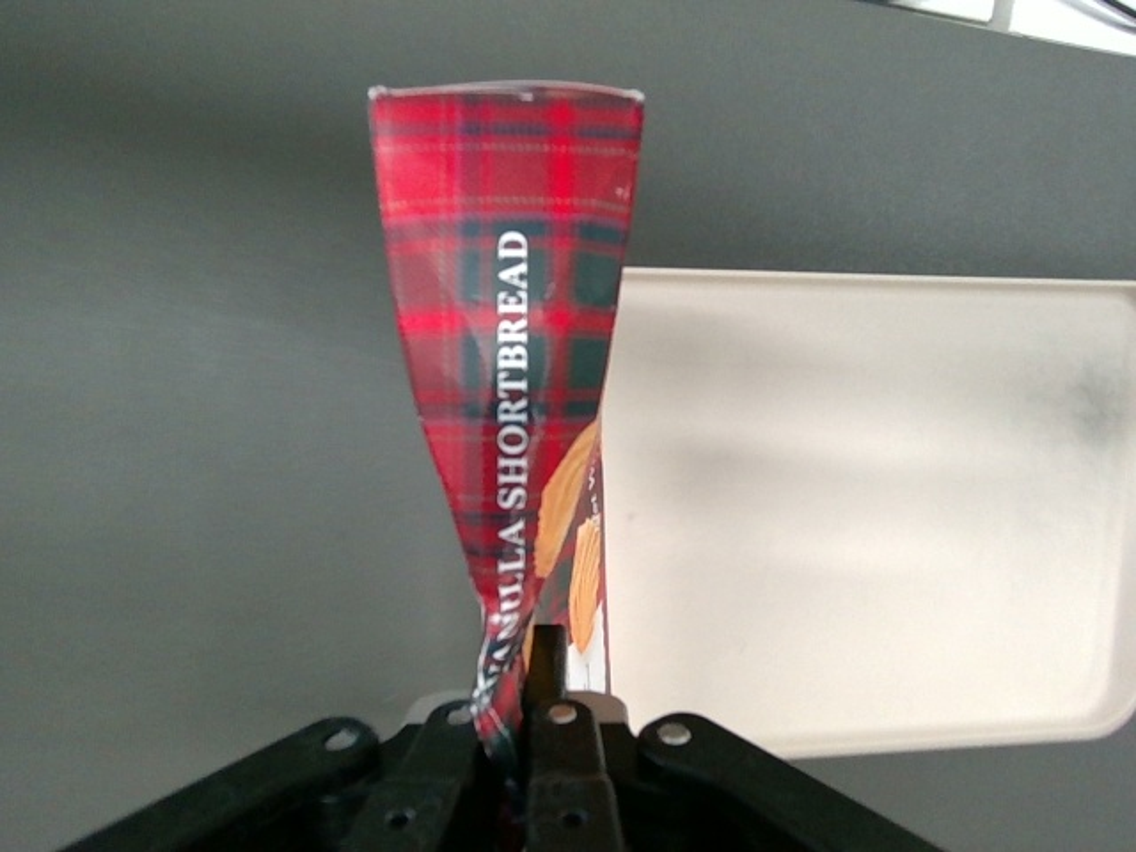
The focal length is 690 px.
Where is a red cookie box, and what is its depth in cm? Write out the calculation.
Location: (504, 320)
Edges: (506, 86), (506, 753)
Size in the image = 753 - 86 = 667 px
Physical size ≈ 10.1 cm
Distance = focal length × physical size / size in the image = 690 × 10.1 / 667 = 10.4 cm
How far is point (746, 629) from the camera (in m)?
0.380
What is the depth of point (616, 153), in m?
0.097
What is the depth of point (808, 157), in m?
0.357
